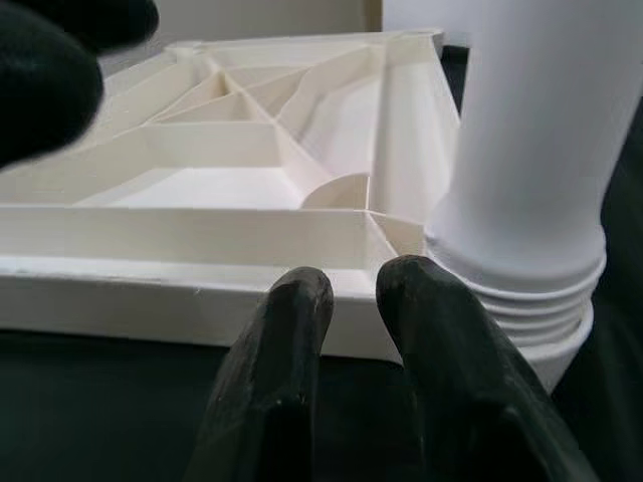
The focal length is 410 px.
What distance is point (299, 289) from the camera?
7.7 cm

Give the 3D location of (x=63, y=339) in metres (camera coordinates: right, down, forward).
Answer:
(-0.106, 0.043, 0.166)

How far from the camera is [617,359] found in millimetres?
155

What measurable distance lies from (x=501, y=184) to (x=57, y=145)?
8.8 centimetres

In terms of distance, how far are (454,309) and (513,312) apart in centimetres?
4.4

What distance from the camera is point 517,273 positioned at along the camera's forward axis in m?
0.099

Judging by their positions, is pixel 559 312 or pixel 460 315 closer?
pixel 460 315

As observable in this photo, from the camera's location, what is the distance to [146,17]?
0.103 metres

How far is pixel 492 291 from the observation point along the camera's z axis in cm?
10.3

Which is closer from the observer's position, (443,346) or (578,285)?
(443,346)

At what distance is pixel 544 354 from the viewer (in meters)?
0.110

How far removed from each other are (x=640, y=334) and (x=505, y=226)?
0.395ft

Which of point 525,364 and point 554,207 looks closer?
point 525,364

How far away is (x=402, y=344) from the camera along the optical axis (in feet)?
0.275

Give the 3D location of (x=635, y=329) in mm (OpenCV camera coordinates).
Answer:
(132, 39, 170)

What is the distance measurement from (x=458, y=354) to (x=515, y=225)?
4.7cm

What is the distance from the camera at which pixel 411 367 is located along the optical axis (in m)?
0.076

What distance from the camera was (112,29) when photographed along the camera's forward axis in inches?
4.02

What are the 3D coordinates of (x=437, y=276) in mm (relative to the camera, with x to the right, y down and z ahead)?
(23, 8, 81)

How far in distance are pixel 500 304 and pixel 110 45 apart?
0.397 feet

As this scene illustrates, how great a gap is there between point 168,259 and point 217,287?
61mm
